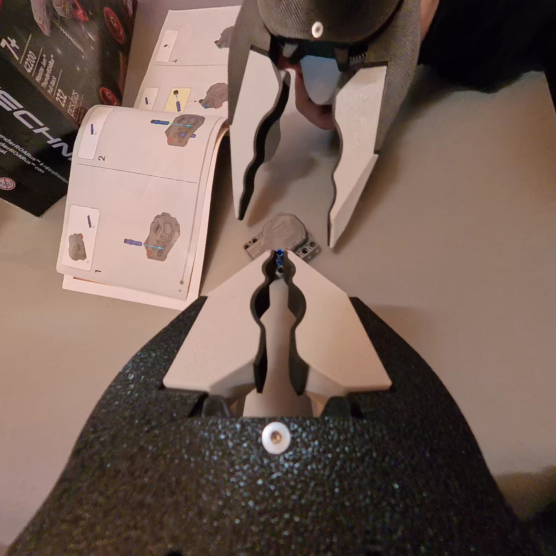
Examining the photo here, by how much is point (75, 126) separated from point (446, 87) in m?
0.35

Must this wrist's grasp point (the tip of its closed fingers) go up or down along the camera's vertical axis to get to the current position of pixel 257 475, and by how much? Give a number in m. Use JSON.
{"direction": "down", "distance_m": 0.052}

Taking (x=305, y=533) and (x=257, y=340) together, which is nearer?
(x=305, y=533)

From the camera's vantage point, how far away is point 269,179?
21.9cm

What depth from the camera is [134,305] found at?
197 mm

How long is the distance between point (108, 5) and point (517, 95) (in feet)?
1.41

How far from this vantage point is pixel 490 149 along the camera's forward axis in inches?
8.14

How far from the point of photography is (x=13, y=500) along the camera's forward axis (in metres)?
0.17

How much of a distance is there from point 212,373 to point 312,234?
156 millimetres

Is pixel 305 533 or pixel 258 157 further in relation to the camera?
pixel 258 157

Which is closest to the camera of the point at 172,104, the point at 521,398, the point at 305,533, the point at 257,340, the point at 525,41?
the point at 305,533

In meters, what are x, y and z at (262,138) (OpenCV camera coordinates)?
(-0.011, -0.098, 0.163)

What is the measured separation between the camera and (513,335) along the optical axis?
0.543 ft

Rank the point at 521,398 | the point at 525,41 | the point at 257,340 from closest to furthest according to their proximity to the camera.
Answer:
the point at 257,340
the point at 521,398
the point at 525,41

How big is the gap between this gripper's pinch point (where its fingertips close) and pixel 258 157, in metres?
0.07

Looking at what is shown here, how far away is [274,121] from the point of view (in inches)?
6.34

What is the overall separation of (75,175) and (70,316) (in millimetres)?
123

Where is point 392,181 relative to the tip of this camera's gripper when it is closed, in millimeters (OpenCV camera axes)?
(102, -71, 54)

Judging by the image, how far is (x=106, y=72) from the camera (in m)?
0.24

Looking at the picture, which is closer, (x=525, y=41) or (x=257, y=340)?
(x=257, y=340)

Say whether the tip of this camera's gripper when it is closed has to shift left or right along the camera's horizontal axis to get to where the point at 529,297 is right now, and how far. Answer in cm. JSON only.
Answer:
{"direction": "right", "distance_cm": 18.5}

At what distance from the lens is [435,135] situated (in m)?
0.22

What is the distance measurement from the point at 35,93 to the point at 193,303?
0.22 meters

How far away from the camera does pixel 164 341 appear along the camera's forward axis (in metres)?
0.08

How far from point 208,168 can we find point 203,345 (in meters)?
0.16

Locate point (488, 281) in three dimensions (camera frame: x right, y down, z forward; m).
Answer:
(0.160, 0.003, 0.177)

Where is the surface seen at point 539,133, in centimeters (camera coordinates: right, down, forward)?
(23.1, -12.8, 20.6)
